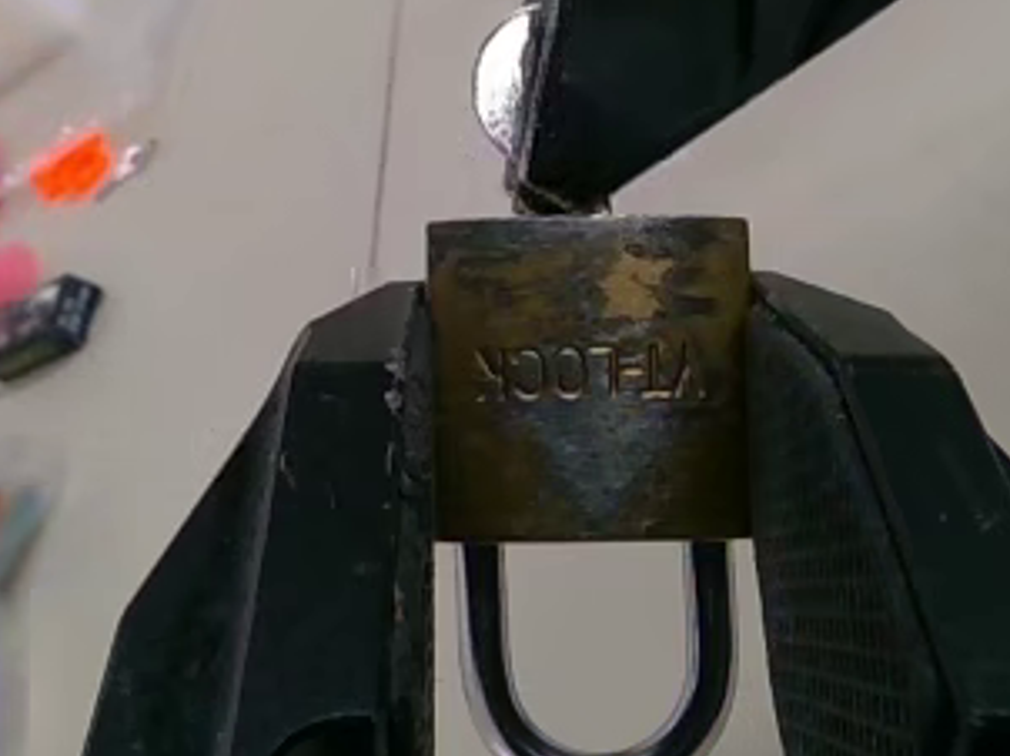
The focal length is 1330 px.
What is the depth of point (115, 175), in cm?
52.9
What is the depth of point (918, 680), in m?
0.061
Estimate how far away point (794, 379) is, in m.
0.082
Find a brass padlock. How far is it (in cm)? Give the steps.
Position in the image: (586, 332)
Edges: (590, 219), (590, 540)
Size in pixels = 540 - 219 = 321 px
Real size: about 2.3 cm
Depth = focal length * real size / size in pixels = 1330 * 2.3 / 321 = 9.5 cm
